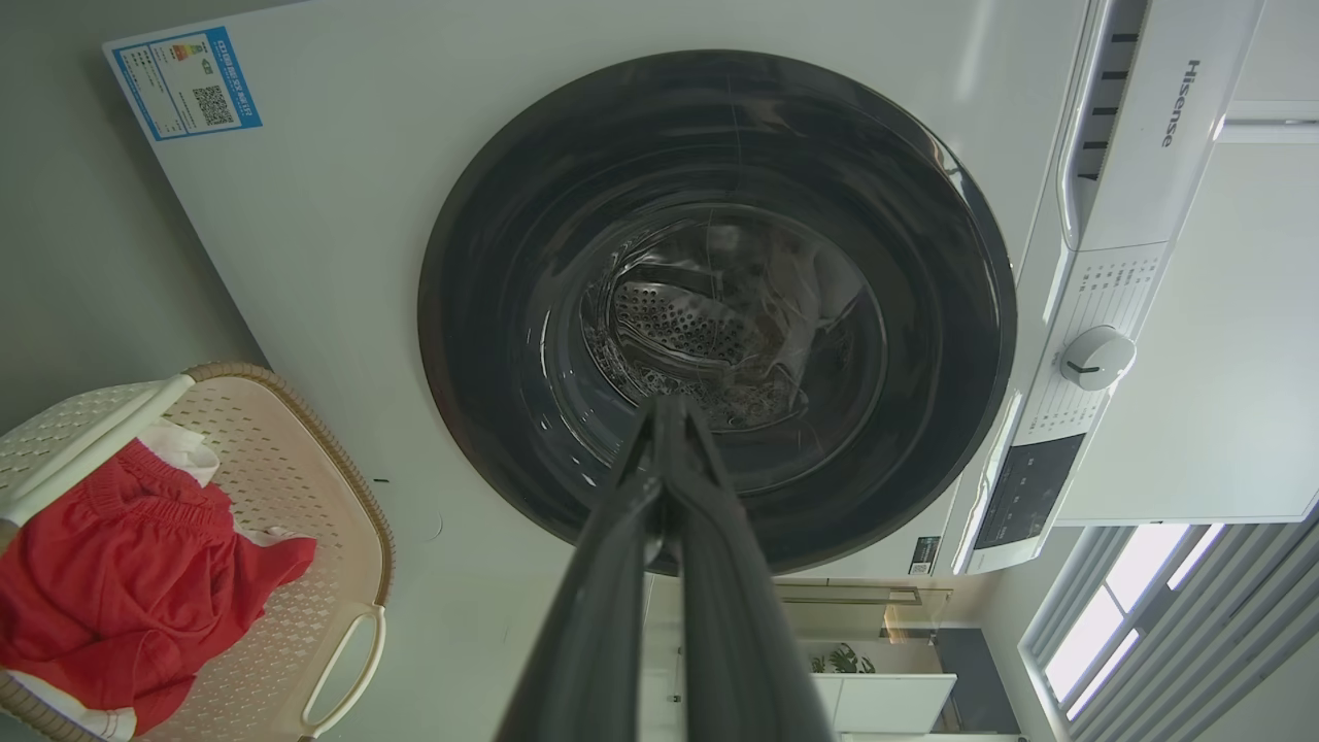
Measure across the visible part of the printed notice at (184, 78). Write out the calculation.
Actual size ≈ 6.9 cm
Edge pixels: (176, 37), (196, 134)
Size in pixels = √((196 − 176)² + (134 − 37)²) = 99 px
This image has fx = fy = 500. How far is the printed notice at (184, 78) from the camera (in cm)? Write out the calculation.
Distance = focal length × actual size / size in pixels = 500 × 6.9 / 99 = 34.8 cm
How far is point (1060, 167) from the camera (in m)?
0.338
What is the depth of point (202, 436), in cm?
39.8
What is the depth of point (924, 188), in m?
0.325
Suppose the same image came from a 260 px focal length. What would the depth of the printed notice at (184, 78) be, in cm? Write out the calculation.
Distance = focal length × actual size / size in pixels = 260 × 6.9 / 99 = 18.1 cm
